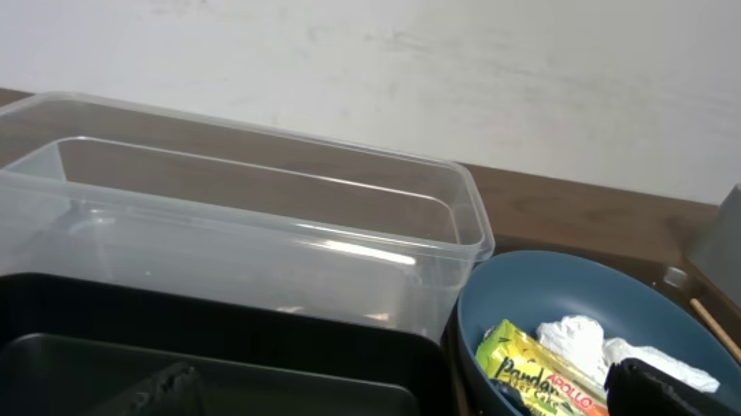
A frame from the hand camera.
1. Measure the sideways offset of the big dark-blue bowl at [529, 288] from the jaws.
Options: 10.5 cm to the left | 10.5 cm to the right
10.5 cm to the right
2. Measure the sideways offset of the black tray at [332, 403] from the jaws.
Options: 4.2 cm to the left | 4.2 cm to the right
4.2 cm to the left
3. Self-check: in my camera frame, up or down to aim at the black tray at [332, 403]?
Options: up | down
down
